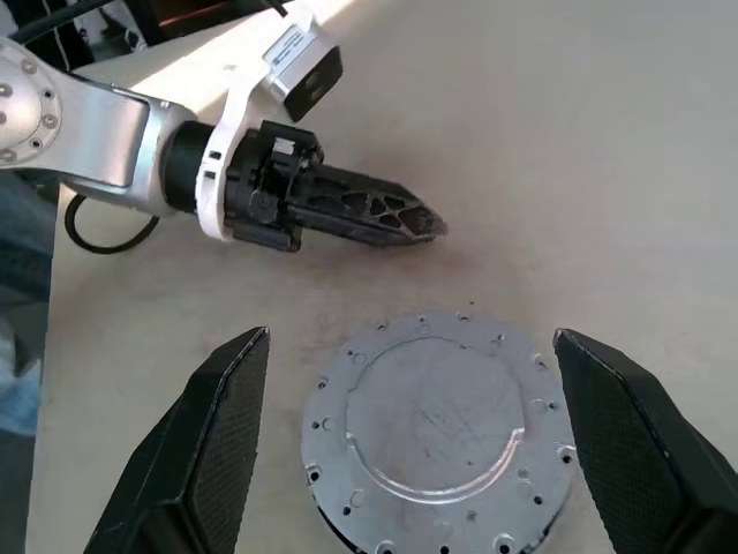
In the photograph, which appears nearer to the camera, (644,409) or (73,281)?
(644,409)

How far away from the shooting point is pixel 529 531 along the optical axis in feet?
0.417

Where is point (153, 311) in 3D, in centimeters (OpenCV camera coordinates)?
(-10.6, 1.8, 23.1)

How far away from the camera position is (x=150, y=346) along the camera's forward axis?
0.216 metres

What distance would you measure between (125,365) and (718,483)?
0.217 m

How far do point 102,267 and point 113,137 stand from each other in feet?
0.302

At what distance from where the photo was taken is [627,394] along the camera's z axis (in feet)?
0.241

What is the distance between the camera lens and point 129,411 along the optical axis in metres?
0.192

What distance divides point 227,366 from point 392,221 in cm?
14.2

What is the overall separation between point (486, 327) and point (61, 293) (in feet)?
0.745

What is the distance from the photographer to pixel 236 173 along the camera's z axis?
0.199 metres

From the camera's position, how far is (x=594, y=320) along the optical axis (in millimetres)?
188

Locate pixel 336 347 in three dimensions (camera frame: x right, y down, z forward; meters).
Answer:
(-0.012, 0.032, 0.200)

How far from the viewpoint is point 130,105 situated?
20.0 centimetres

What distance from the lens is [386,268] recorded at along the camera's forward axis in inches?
8.88

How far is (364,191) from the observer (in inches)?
8.25

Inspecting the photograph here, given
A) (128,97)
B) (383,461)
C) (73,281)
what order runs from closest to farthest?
(383,461)
(128,97)
(73,281)

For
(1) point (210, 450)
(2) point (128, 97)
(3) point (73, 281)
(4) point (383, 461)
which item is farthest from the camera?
(3) point (73, 281)

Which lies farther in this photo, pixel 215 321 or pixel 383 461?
pixel 215 321

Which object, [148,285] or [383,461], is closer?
[383,461]

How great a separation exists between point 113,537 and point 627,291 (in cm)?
20.1

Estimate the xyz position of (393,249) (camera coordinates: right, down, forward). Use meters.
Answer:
(0.016, -0.013, 0.234)

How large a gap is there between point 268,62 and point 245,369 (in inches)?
6.85
